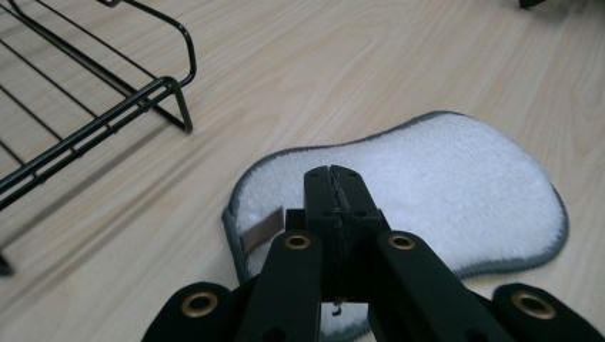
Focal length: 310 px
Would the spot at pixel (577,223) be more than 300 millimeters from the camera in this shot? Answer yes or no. No.
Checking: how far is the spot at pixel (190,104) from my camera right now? 201 millimeters.
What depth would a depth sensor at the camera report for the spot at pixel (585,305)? 145 millimeters.
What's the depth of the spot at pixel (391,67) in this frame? 233 millimeters.
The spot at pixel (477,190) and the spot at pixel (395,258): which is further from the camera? The spot at pixel (477,190).
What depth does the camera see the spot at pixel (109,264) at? 144 millimeters.
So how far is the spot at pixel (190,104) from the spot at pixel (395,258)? 176 millimeters.
